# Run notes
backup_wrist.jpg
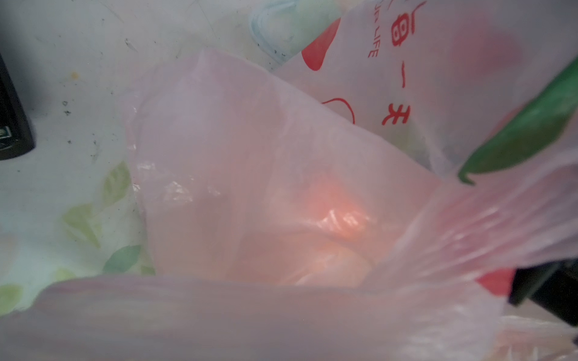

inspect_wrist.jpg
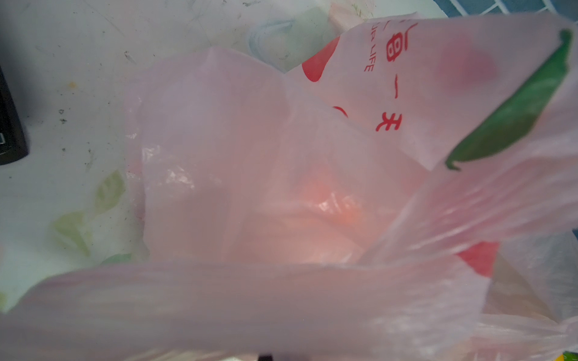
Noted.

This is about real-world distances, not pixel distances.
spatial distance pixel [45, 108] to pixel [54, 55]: 37 millimetres
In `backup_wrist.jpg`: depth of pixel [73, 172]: 141 millimetres
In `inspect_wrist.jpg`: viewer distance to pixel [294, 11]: 250 millimetres
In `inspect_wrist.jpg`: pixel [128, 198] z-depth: 156 millimetres
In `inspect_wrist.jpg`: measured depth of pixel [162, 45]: 181 millimetres
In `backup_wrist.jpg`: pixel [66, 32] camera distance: 149 millimetres
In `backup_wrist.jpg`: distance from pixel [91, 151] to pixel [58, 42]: 74 millimetres
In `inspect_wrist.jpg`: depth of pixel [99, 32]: 162 millimetres
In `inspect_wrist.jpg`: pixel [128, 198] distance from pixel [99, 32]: 123 millimetres
